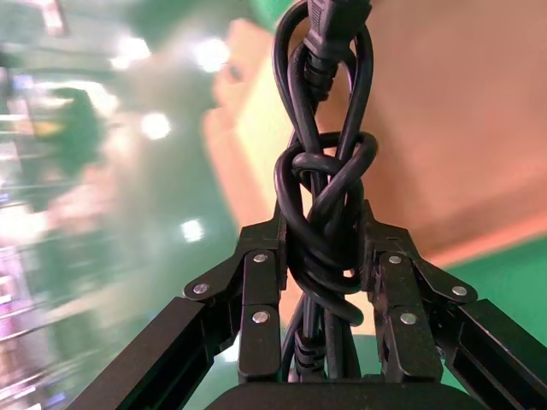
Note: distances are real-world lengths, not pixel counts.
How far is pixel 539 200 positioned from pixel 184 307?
25.4 cm

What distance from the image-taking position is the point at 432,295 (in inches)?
4.28

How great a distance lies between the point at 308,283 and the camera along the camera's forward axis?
145 mm

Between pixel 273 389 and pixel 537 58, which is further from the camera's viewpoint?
pixel 537 58

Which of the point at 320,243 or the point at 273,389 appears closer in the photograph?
the point at 273,389

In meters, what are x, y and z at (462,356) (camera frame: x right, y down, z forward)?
(0.054, 0.043, 0.101)

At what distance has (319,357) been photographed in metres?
0.155

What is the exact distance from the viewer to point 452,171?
0.284m

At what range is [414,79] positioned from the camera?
29.5cm

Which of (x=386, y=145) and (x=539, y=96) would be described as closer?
(x=539, y=96)

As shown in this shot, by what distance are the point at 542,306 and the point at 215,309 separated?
10.14 inches

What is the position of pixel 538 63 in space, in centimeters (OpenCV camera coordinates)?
(17.6, -9.4, 23.2)

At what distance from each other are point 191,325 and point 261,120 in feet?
1.173

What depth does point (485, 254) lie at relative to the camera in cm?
27.5

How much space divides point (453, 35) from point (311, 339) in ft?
0.807

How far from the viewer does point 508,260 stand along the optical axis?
26.3cm

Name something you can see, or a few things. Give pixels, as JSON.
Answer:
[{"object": "knotted power cord", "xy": [323, 196]}]

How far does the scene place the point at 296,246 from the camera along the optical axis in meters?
0.145
